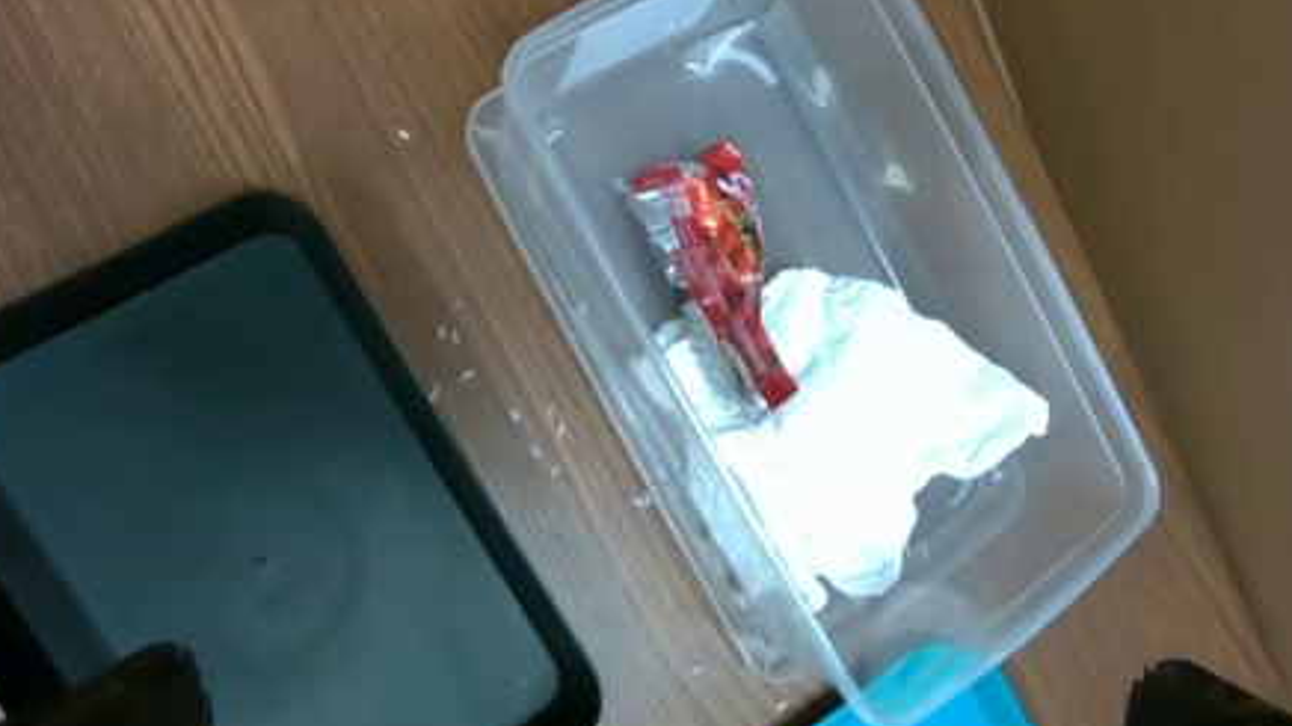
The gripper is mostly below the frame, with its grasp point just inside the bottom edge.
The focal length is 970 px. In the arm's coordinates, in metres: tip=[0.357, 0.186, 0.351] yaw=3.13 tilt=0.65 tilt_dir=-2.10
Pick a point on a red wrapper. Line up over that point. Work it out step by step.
Red wrapper: pixel (691, 197)
Going straight down, the gripper lands at: (381, 506)
Offset right in the picture ≈ 0.135 m
Offset up in the picture ≈ 0.149 m
Picture right, in the arm's axes = (cos(yaw), sin(yaw)) = (cos(3.13), sin(3.13)) = (-1.000, 0.012)
Picture up, in the arm's axes = (-sin(yaw), cos(yaw)) = (-0.012, -1.000)
Move = offset right × picture right + offset up × picture up = 0.135 × (-1.000, 0.012) + 0.149 × (-0.012, -1.000) = (-0.137, -0.147) m
Goal = tip + move = (0.357, 0.186) + (-0.137, -0.147) = (0.220, 0.039) m
Distance to move = √((-0.137)² + (-0.147)²) = 0.201 m
Lined up before moving (within 0.02 m)? 0.201 ≥ 0.02, so no
